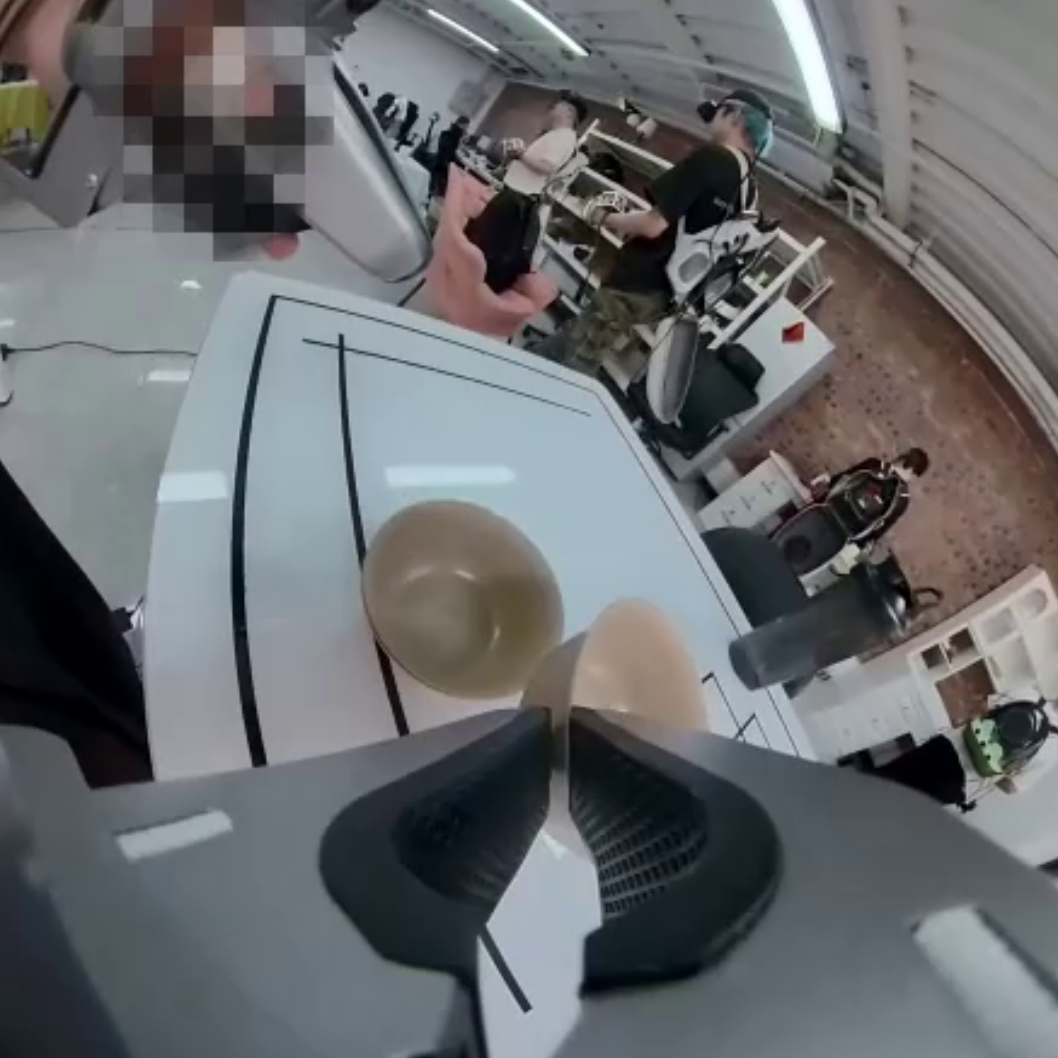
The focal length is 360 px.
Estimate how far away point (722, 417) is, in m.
2.23
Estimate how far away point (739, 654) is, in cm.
39.4
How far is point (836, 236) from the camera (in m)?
2.06
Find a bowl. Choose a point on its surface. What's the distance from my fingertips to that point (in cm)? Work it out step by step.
Where the fingertips would meet: pixel (540, 694), depth ≈ 10.7 cm
Bowl: pixel (461, 599), depth ≈ 22.7 cm
Ahead = object depth - fingertip depth = 22.7 - 10.7 = 12.0 cm
Right of the fingertips ≈ -5.8 cm
Down from the fingertips ≈ -0.4 cm
Total distance = √(ahead² + right² + down²) = √(12.0² + (-5.8)² + (-0.4)²) = 13.3 cm
